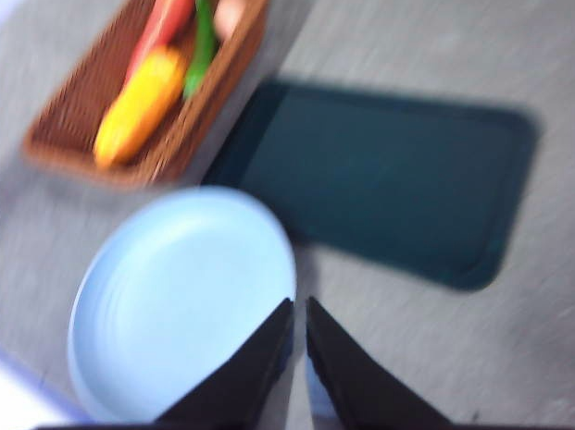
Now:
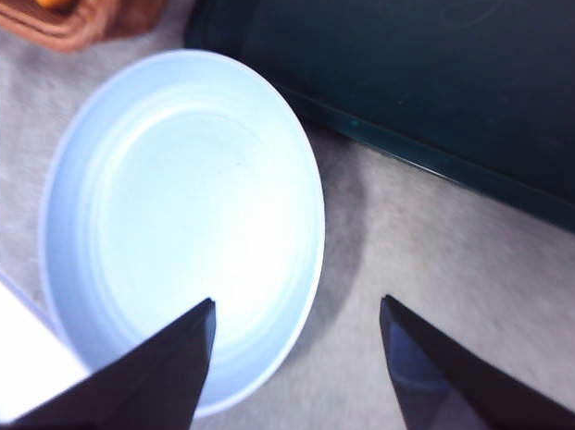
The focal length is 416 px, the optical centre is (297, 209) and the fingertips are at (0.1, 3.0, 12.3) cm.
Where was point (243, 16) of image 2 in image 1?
[243, 168]
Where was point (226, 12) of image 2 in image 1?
[232, 166]
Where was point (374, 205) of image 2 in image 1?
[323, 280]
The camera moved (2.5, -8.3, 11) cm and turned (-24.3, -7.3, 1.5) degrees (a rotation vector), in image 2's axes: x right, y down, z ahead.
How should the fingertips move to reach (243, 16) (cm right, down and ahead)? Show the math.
Match in image 1: (243, 168)
Lens distortion: small
Without the rotation = (243, 168) rotated by (24.3, 7.3, -1.5) degrees = (289, -28)
Parallax in x = 289 - 243 = 46 px
Pixels from centre = 289 - 297 = -8 px
Depth = (focal length * move right - pixels from centre * move ahead) / parallax = (416 * 2.5 - (-8) * 11) / 46 = (1040 - (-88)) / 46 = 1128 / 46 = 24.5 cm
Right of the camera = (x - centre x) * depth / focal length = (243 - 297) * 24.5 / 416 = -3.2 cm
Down from the camera = (y - centre y) * depth / focal length = (16 - 209) * 24.5 / 416 = -11.4 cm
From the fingertips = (right, down, depth) - fingertips = (-3.2, -11.4, 24.5) - (0.1, 3.0, 12.3) = (-3.3, -14.4, 12.2) cm
If I closed now, would that point be between the fingertips? no
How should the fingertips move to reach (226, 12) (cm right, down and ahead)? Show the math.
Match in image 1: (232, 166)
Lens distortion: small
Without the rotation = (232, 166) rotated by (24.3, 7.3, -1.5) degrees = (277, -30)
Parallax in x = 277 - 226 = 51 px
Pixels from centre = 277 - 297 = -20 px
Depth = (focal length * move right - pixels from centre * move ahead) / parallax = (416 * 2.5 - (-20) * 11) / 51 = (1040 - (-220)) / 51 = 1260 / 51 = 24.7 cm
Right of the camera = (x - centre x) * depth / focal length = (226 - 297) * 24.7 / 416 = -4.2 cm
Down from the camera = (y - centre y) * depth / focal length = (12 - 209) * 24.7 / 416 = -11.7 cm
From the fingertips = (right, down, depth) - fingertips = (-4.2, -11.7, 24.7) - (0.1, 3.0, 12.3) = (-4.3, -14.7, 12.4) cm
If I closed now, would that point be between the fingertips? no
